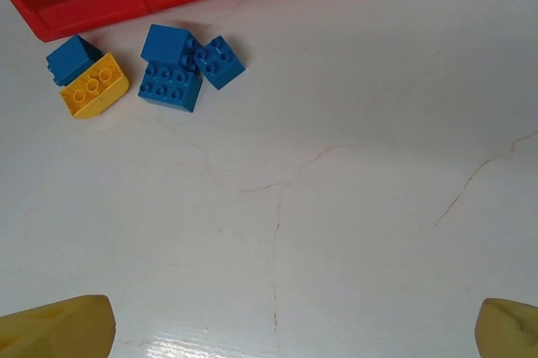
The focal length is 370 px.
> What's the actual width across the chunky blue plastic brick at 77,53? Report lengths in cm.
4.4 cm.
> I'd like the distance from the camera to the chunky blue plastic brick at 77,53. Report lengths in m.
0.335 m.
